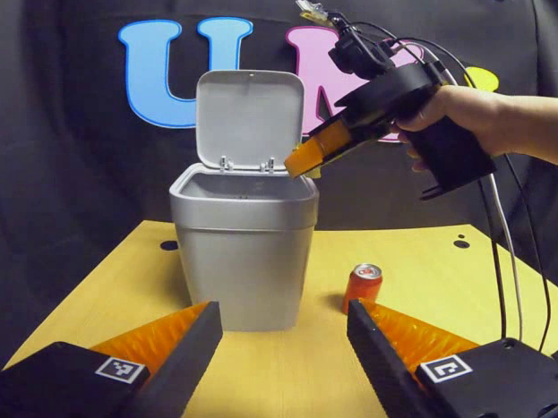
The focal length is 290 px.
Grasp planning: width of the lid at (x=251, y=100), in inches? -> approximately 7.4 in
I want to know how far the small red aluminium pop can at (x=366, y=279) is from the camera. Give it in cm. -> approximately 44.3 cm
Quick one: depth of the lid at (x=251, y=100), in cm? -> approximately 47.9 cm
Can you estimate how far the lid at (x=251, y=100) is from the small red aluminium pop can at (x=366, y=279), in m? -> approximately 0.404 m
